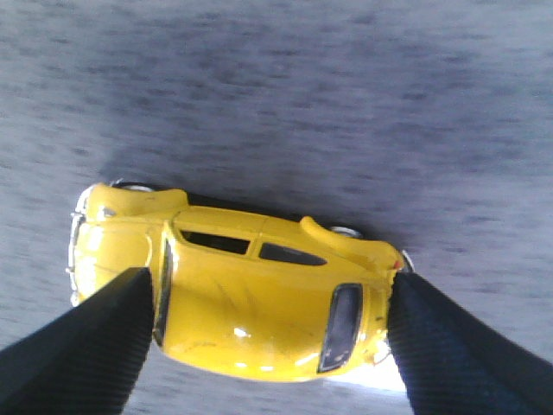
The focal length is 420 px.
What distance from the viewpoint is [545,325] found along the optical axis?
145 millimetres

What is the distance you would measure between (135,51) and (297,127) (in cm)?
6.0

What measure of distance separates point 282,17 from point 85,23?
0.066 m

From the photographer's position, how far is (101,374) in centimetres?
8.6

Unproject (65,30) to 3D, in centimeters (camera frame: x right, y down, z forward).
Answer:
(-7.0, -5.6, 14.5)

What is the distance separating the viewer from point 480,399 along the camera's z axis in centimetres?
7.3

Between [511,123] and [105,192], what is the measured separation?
0.127 meters

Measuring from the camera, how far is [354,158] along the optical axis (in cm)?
14.2

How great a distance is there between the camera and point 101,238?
122 millimetres

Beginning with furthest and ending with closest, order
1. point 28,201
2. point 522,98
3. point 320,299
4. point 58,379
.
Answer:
1. point 28,201
2. point 522,98
3. point 320,299
4. point 58,379

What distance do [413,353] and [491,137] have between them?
0.074 metres

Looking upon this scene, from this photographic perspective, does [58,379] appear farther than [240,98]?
No

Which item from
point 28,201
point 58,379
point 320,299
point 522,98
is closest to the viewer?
point 58,379

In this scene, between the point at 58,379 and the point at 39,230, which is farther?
the point at 39,230

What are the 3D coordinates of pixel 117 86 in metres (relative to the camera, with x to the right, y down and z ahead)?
(-0.053, -0.038, 0.146)

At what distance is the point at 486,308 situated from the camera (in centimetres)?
14.7

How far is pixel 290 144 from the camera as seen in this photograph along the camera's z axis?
0.470ft

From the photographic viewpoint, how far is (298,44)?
13.7 centimetres

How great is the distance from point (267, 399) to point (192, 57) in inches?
5.02

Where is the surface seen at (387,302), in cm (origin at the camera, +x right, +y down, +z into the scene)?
(3.1, 2.9, 11.8)

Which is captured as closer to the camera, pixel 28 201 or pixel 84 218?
pixel 84 218

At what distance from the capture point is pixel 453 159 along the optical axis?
138 millimetres

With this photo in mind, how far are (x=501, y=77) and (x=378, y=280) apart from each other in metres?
0.074
